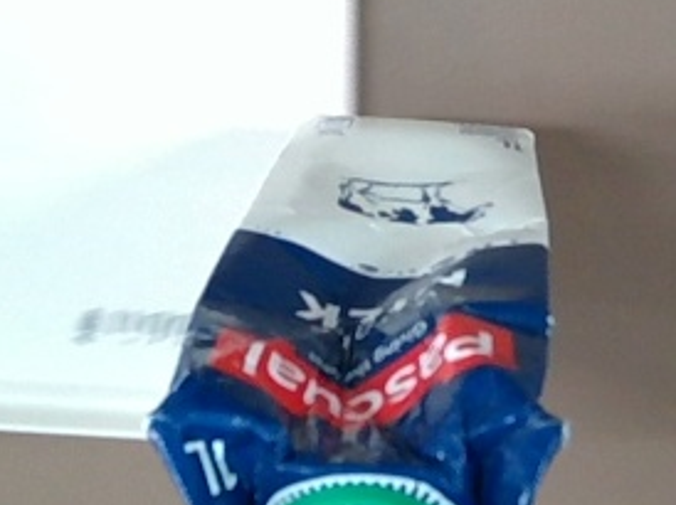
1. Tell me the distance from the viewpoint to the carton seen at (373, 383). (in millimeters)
142 millimeters
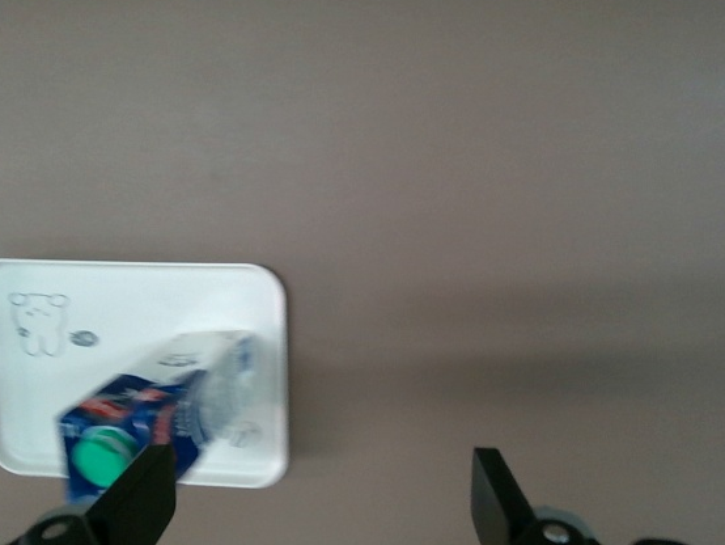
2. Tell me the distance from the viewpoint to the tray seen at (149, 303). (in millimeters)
485 millimeters
